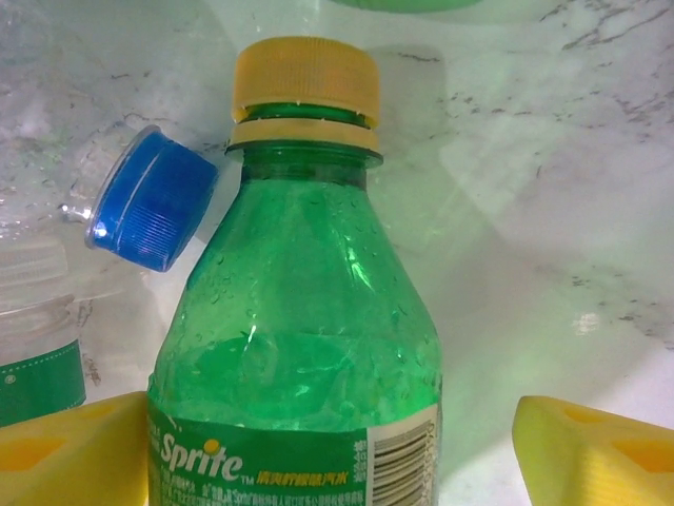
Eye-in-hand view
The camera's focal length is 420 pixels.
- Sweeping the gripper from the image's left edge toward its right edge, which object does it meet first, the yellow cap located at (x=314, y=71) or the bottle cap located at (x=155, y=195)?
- the bottle cap
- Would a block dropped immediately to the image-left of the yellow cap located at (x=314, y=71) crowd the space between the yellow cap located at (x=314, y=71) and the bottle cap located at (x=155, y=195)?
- yes
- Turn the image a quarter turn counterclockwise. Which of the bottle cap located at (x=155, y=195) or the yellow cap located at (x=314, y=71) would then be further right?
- the bottle cap
